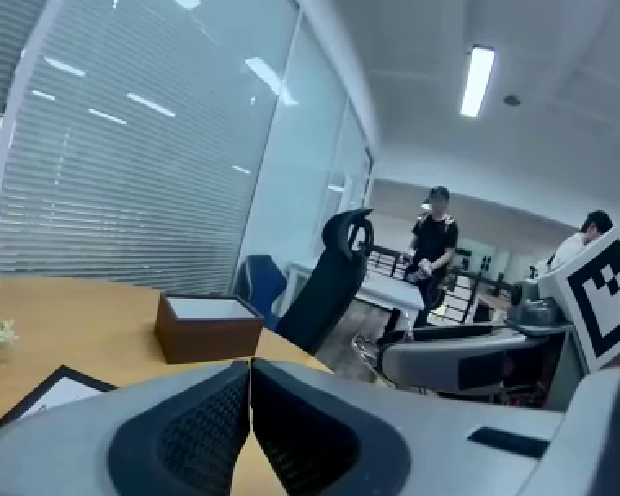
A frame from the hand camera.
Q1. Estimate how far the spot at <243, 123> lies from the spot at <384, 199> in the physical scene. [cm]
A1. 347.3 cm

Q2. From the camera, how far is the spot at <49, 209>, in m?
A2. 0.426 m

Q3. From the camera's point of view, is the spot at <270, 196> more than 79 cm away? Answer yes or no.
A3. Yes

